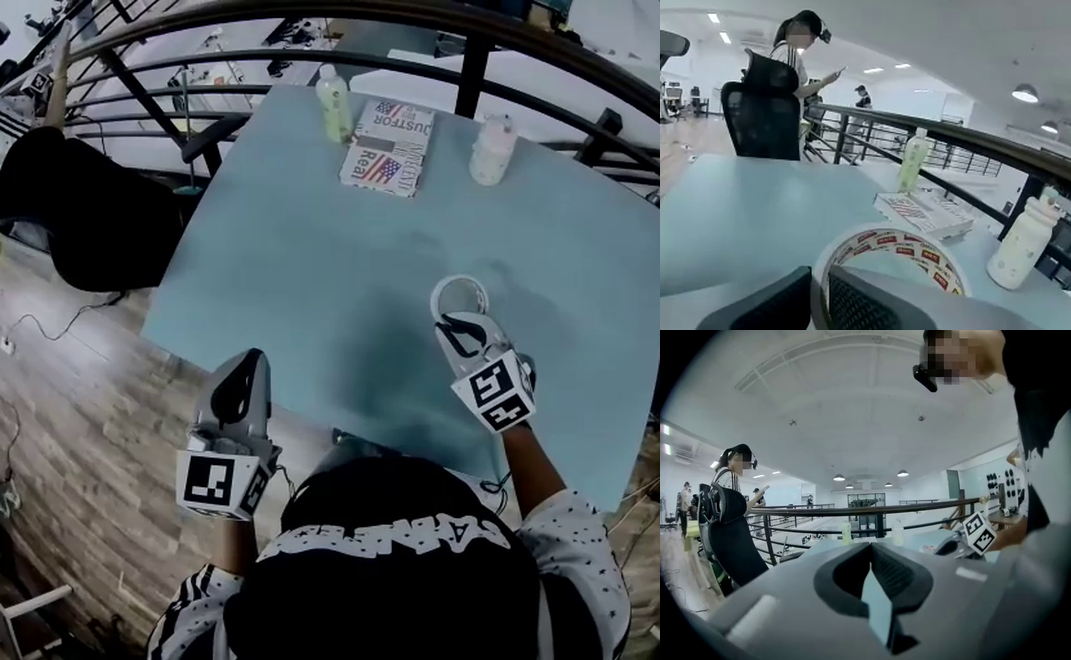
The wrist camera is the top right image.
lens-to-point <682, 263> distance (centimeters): 15.8
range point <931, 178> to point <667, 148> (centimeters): 370.0
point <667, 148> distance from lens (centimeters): 204.9
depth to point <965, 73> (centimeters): 411.4
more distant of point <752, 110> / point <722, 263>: point <752, 110>
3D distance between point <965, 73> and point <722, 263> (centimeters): 517.4
